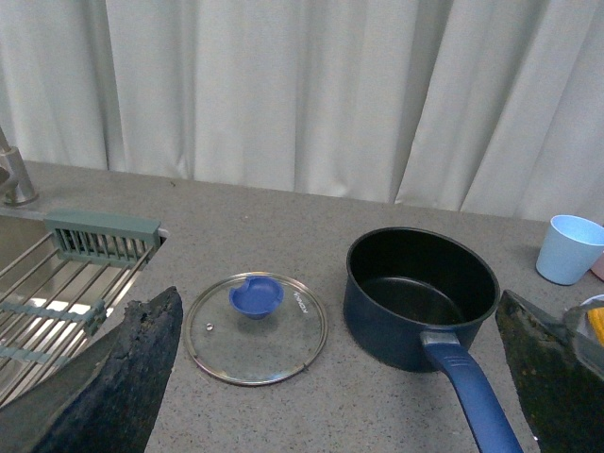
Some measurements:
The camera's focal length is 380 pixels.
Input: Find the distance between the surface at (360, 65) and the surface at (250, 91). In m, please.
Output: In the real scene, the surface at (360, 65) and the surface at (250, 91) are separated by 0.188 meters, point to point.
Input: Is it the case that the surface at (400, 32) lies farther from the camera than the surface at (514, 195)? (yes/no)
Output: no
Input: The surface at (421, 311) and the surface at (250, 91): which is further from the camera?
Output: Between the surface at (421, 311) and the surface at (250, 91), the one lying at greater depth is the surface at (250, 91).
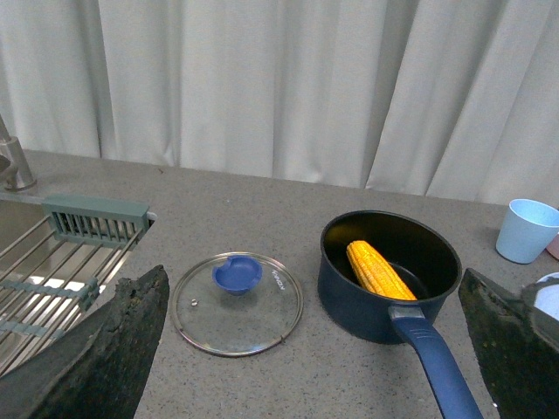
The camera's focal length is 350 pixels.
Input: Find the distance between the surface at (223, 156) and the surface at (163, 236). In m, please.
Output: In the real scene, the surface at (223, 156) and the surface at (163, 236) are separated by 0.246 meters, point to point.
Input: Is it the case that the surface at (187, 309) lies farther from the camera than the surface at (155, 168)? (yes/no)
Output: no
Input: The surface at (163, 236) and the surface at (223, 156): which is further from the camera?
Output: Between the surface at (163, 236) and the surface at (223, 156), the one lying at greater depth is the surface at (223, 156).
